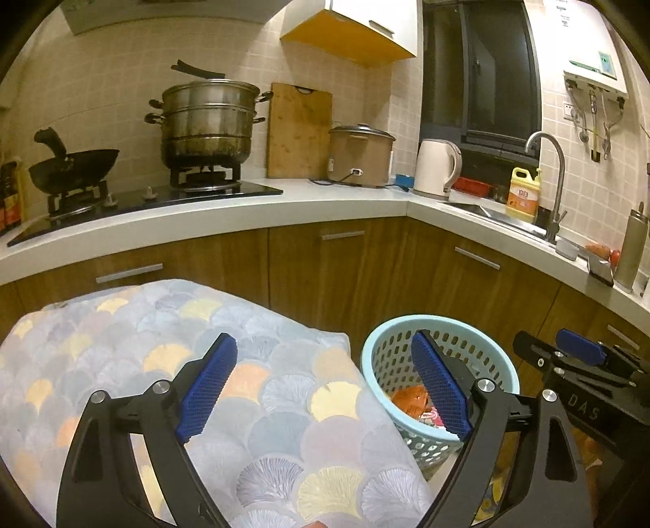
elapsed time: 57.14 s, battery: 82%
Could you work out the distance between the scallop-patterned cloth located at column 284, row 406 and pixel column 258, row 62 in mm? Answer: 1173 millimeters
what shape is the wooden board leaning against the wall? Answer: roughly rectangular
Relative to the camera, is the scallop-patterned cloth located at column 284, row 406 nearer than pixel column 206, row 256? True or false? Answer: true
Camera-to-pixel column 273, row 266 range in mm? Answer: 554 millimeters
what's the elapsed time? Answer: the elapsed time is 57.14 s.
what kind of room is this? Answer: a kitchen
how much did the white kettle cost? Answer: i can't tell the kettle's price from a photo.
